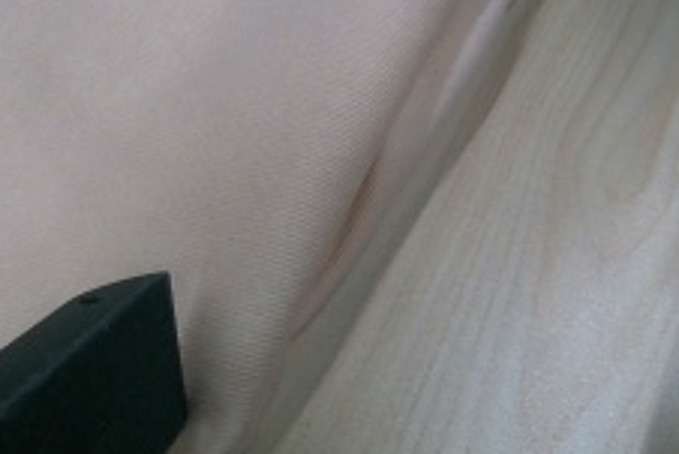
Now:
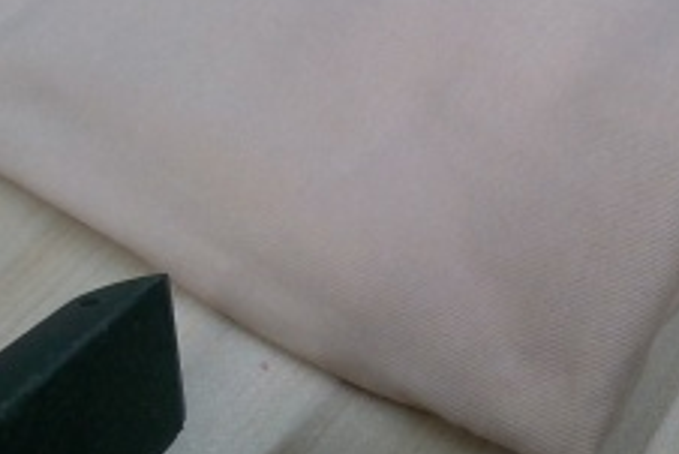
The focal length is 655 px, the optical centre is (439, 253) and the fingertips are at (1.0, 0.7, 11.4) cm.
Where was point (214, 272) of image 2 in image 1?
out of view
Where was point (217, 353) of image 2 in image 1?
out of view
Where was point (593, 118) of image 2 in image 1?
[219, 104]
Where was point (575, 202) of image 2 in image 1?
[194, 211]
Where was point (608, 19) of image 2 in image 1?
out of view
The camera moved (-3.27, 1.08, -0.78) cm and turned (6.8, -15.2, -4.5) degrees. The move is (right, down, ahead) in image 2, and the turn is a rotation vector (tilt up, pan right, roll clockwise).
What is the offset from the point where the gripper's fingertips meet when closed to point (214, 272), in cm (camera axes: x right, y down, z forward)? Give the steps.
Same point in image 1: out of view, so can't triangulate
Depth ≈ 12.7 cm
Right of the camera = (x - centre x) · depth / focal length = (214 - 439) · 12.7 / 655 = -4.4 cm
Down from the camera = (y - centre y) · depth / focal length = (272 - 253) · 12.7 / 655 = 0.4 cm
Offset = (right, down, depth) - fingertips = (-4.4, 0.4, 12.7) - (1.0, 0.7, 11.4) = (-5.4, -0.3, 1.3) cm
Between the fingers? no
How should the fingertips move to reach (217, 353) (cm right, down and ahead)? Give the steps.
Same point in image 1: out of view, so can't triangulate
Depth ≈ 11.9 cm
Right of the camera = (x - centre x) · depth / focal length = (217 - 439) · 11.9 / 655 = -4.0 cm
Down from the camera = (y - centre y) · depth / focal length = (353 - 253) · 11.9 / 655 = 1.8 cm
Offset = (right, down, depth) - fingertips = (-4.0, 1.8, 11.9) - (1.0, 0.7, 11.4) = (-5.0, 1.1, 0.5) cm
Between the fingers? maybe
